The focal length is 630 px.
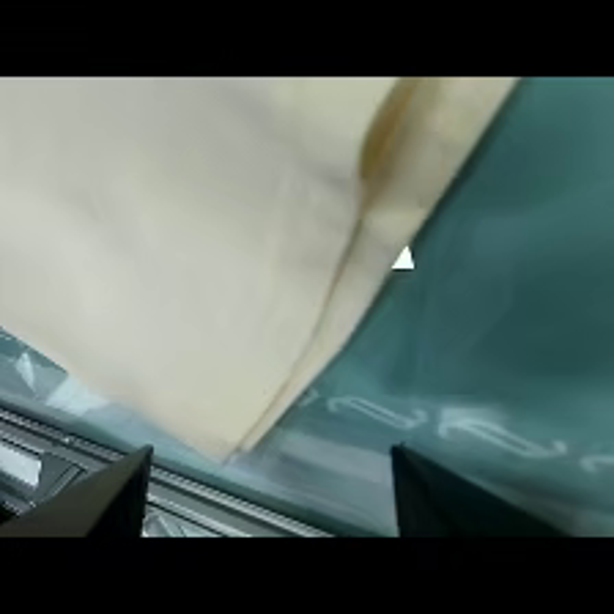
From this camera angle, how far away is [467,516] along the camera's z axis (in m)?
0.143

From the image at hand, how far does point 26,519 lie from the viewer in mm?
139

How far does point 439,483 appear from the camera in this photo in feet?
0.536

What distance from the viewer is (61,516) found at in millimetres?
140

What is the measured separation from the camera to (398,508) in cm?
18.9

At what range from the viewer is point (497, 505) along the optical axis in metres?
0.148
